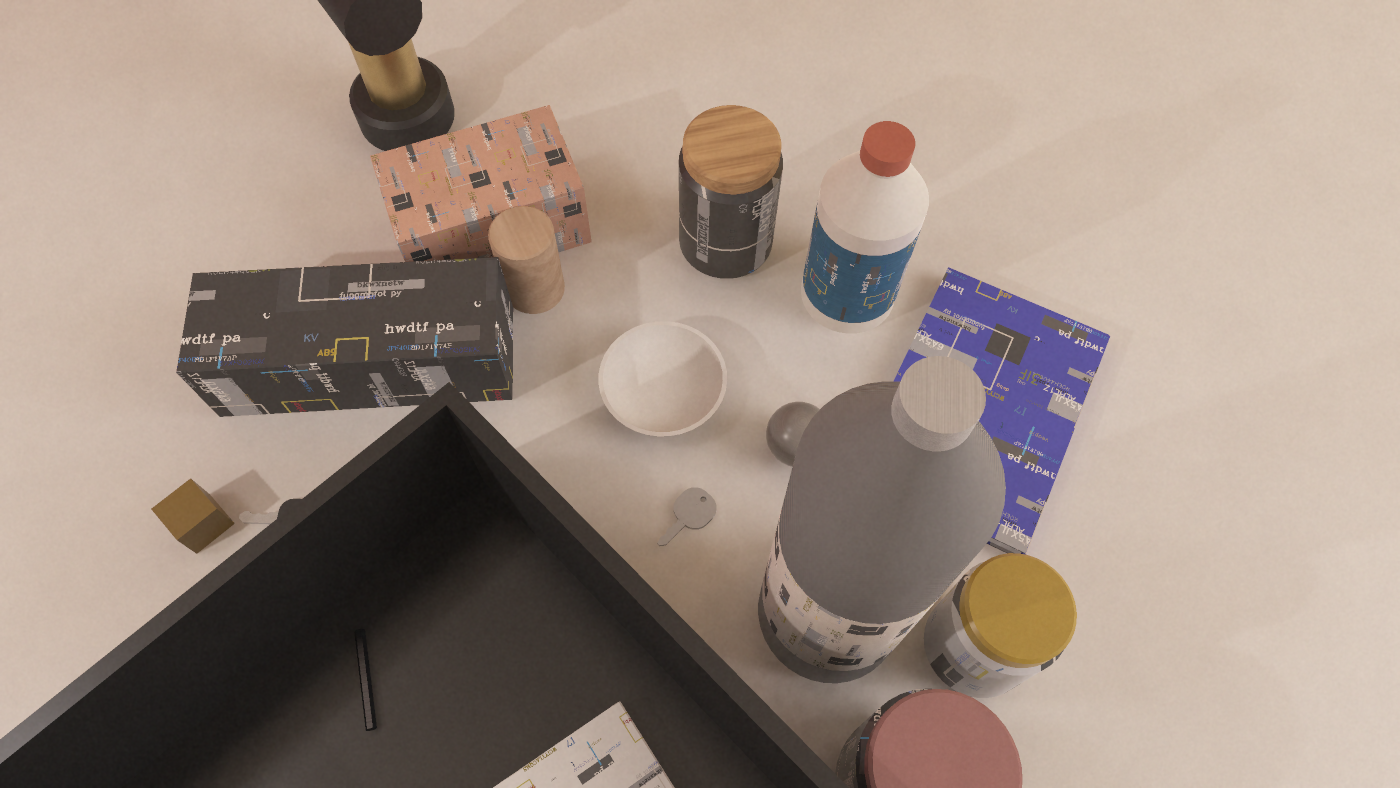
Query: What is the depth value of the bowl seen at (x=662, y=378) in centimetres? Round it. Digits only.
Result: 70
Query: Depth reading at the bottle seen at (x=879, y=518) in centimetres? Round it. Digits only.
Result: 39
Query: Is it the case that the block seen at (x=192, y=516) lies farther from the camera than the spot at (x=937, y=20)? True or false?
Result: false
Query: Please determine how far apart the bottle seen at (x=879, y=518) and the box seen at (x=347, y=336) are. Use centimetres. Round it. Digits only.
Result: 39
Query: Could you tell me how far apart the block seen at (x=192, y=516) and the bowl seen at (x=662, y=378) really are in centimetres? Round it. Digits only.
Result: 31
Query: Does the box seen at (x=347, y=336) fall at a range of less than 120 cm from the camera? True or false?
Result: true
Query: Along the viewing direction, how far away is the spot at (x=214, y=451) in centimetres? Round it. Digits only.
Result: 68
